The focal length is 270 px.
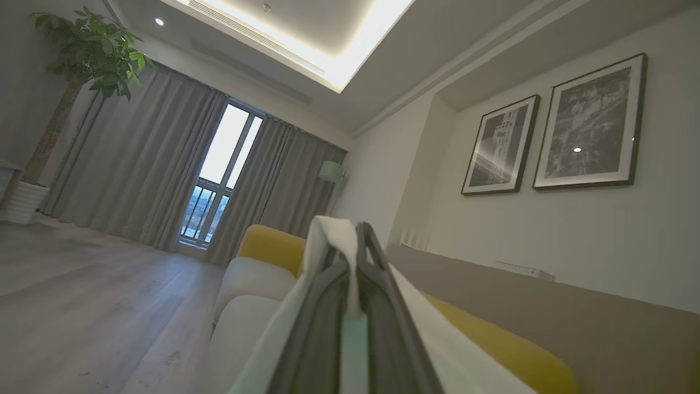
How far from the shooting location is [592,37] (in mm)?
1330

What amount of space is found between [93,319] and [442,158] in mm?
2423

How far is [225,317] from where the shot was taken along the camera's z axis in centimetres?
116.7

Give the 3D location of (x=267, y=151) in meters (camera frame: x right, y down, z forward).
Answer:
(-1.085, -0.757, 3.493)

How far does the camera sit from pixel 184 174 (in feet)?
10.25

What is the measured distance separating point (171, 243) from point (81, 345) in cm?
219.1

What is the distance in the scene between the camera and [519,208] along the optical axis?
1433 mm

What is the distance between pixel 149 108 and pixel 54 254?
6.296 feet

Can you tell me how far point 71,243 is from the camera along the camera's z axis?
82.82 inches

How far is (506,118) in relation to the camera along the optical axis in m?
1.75

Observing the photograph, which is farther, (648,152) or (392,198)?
(392,198)

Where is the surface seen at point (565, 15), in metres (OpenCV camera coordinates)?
(1.113, -1.004, 1.309)

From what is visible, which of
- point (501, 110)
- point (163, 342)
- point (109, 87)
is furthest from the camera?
point (109, 87)

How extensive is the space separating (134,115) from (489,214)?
12.127 ft

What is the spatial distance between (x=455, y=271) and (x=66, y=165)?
3815mm

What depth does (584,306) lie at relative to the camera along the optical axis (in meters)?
0.79

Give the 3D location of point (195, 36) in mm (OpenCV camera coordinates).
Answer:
(-1637, -1831, 2752)

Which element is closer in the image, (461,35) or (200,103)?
(461,35)

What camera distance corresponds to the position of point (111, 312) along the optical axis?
1.39 meters

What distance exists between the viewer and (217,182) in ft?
11.13

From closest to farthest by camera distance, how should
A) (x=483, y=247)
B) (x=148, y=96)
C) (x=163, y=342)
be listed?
(x=163, y=342)
(x=483, y=247)
(x=148, y=96)

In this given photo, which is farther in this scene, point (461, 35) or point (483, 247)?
point (461, 35)

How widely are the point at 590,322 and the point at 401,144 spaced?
6.179ft
